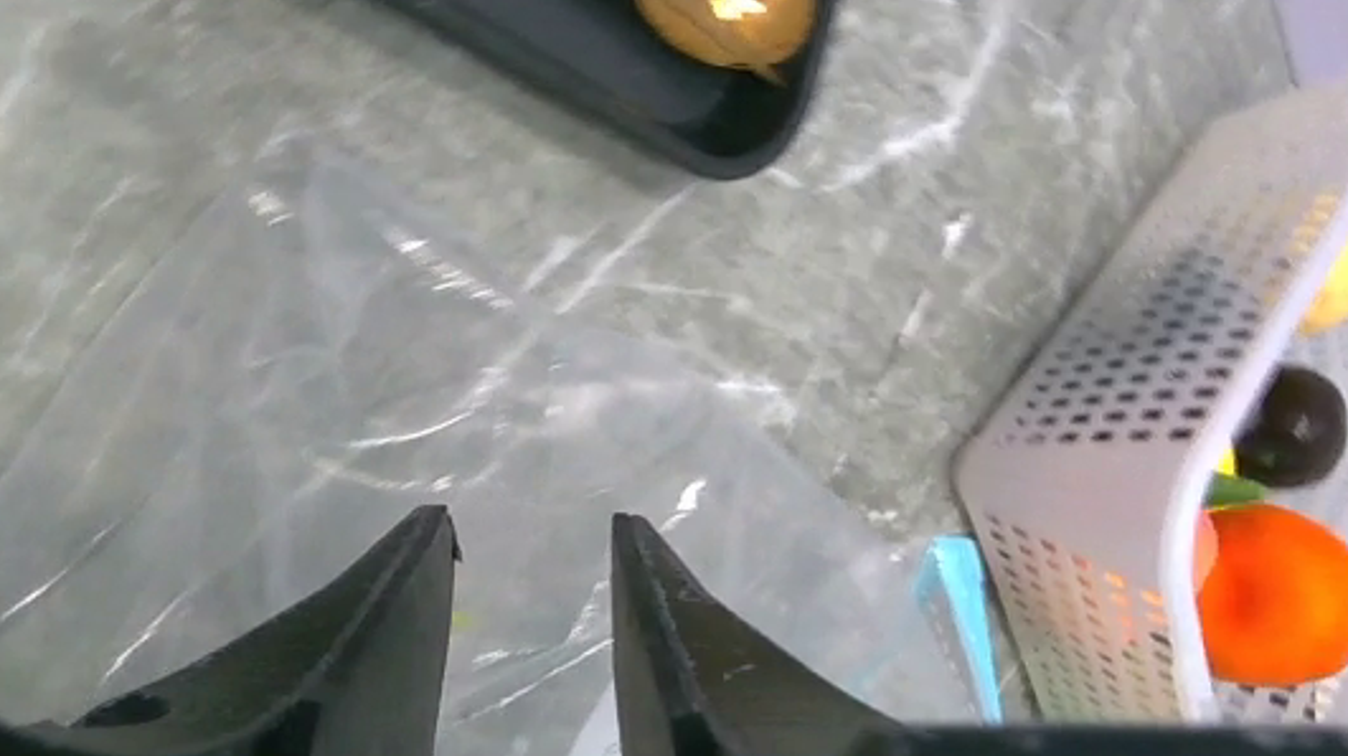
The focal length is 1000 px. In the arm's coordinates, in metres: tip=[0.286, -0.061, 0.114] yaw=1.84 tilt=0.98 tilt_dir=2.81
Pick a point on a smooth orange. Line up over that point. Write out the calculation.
Smooth orange: pixel (1280, 599)
Spot straight below the gripper: (261, 446)
Offset right in the image: about 0.355 m
Offset up in the image: about -0.079 m
Image right, in the arm's axes = (cos(yaw), sin(yaw)) = (cos(1.84), sin(1.84)) = (-0.266, 0.964)
Image up, in the arm's axes = (-sin(yaw), cos(yaw)) = (-0.964, -0.266)
Move = offset right * image right + offset up * image up = 0.355 * (-0.266, 0.964) + (-0.079) * (-0.964, -0.266) = (-0.018, 0.363) m
New position = tip + move = (0.286, -0.061) + (-0.018, 0.363) = (0.268, 0.302) m
Distance to move = sqrt((-0.018)^2 + 0.363^2) = 0.363 m
Lined up to begin with (within 0.02 m)? 0.363 >= 0.02, so no
